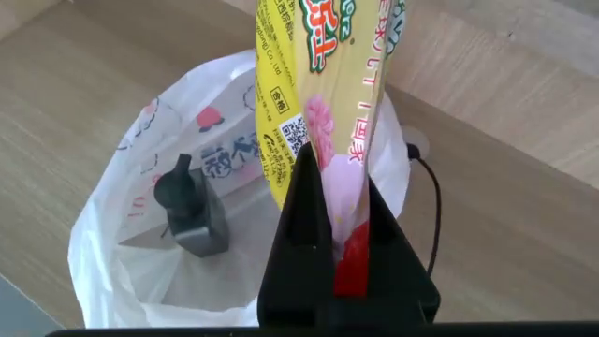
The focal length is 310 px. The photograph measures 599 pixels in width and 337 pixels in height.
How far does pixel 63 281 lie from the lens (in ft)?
1.04

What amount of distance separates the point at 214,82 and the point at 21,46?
0.35 m

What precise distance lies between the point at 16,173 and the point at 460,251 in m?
0.54

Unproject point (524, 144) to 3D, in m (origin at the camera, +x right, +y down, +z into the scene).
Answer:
(0.297, -0.031, 0.392)

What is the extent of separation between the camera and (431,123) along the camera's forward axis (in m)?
0.42

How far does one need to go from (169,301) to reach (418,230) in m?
0.29

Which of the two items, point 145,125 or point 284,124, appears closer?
point 284,124

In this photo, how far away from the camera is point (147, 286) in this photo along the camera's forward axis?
1.026 feet

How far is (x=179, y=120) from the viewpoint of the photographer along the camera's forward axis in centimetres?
29.2

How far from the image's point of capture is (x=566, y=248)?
0.37 meters

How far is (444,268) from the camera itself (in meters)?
0.35

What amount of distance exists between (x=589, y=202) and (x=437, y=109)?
0.23 metres

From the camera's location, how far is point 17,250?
32.8cm

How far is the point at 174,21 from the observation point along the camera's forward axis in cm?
47.0

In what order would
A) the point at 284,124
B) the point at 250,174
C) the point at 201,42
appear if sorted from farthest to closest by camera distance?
the point at 201,42, the point at 250,174, the point at 284,124

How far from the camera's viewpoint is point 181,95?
11.57 inches

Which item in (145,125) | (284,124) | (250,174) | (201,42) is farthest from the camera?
(201,42)

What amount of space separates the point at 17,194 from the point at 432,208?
498 mm

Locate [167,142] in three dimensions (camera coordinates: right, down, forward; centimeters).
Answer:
(-12.3, -2.4, 28.7)

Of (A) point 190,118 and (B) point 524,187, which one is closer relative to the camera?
(A) point 190,118

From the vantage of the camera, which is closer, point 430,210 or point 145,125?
point 145,125

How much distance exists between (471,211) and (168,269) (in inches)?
14.43

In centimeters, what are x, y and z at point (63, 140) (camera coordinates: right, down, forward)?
(-29.7, -3.5, 38.2)
